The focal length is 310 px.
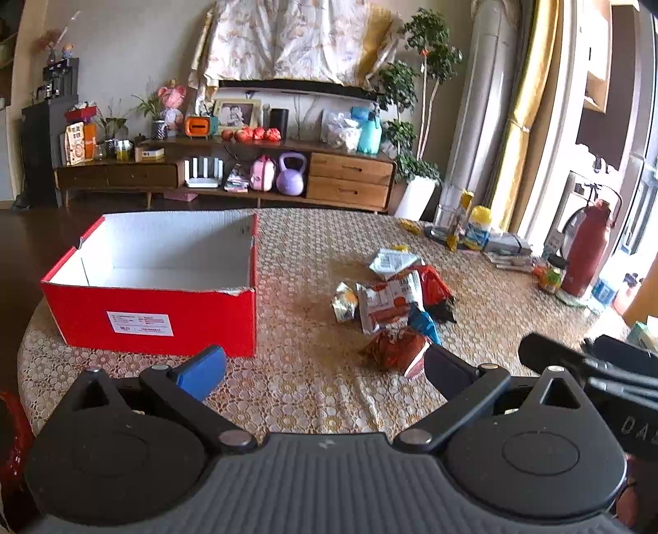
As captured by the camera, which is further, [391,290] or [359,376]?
[391,290]

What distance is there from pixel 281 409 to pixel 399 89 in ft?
5.992

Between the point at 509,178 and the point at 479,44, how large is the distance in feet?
2.879

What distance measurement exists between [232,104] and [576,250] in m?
2.087

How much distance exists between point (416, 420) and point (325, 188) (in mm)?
1664

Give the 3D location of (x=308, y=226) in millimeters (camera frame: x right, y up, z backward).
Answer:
(-42, 112, -723)

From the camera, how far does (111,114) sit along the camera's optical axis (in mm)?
1730

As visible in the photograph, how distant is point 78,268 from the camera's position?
342mm

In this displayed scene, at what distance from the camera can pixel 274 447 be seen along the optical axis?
5.6 centimetres

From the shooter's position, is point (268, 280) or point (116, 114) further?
point (116, 114)

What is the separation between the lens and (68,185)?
1.657 m

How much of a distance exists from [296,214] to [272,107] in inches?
58.15

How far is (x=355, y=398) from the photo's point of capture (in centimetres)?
33.2

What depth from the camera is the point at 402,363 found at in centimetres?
32.6

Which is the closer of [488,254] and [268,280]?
[268,280]

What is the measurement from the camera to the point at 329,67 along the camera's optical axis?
1583mm

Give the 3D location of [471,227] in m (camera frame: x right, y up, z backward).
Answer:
(0.373, 0.118, -0.721)

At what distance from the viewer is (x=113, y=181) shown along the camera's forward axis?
1700 mm

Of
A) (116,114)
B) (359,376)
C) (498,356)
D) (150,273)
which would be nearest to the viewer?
(359,376)

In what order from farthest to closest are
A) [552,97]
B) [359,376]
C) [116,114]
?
1. [116,114]
2. [552,97]
3. [359,376]

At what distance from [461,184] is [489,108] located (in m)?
0.533

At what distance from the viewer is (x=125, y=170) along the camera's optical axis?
65.57 inches

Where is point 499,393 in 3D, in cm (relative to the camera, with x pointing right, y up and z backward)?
(5.2, -3.5, -7.6)
